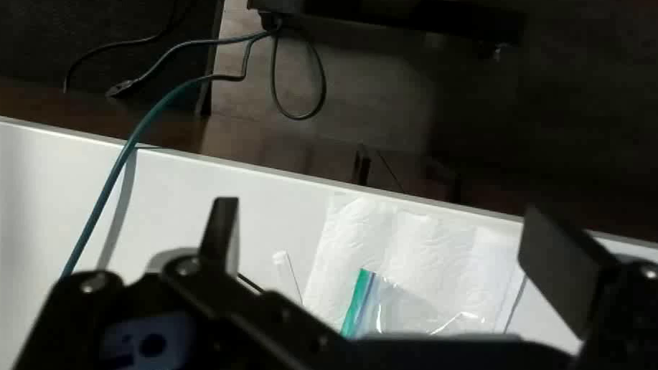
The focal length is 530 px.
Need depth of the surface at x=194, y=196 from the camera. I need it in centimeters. The depth is 50.4 cm.
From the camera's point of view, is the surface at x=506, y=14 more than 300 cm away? no
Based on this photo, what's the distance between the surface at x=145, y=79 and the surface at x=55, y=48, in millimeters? I get 250 mm.
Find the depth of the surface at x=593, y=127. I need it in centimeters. Depth: 133.0 cm.
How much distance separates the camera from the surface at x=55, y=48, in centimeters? 127.3 cm, roughly.
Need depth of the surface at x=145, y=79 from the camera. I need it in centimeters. I'd estimate 127.5 cm.
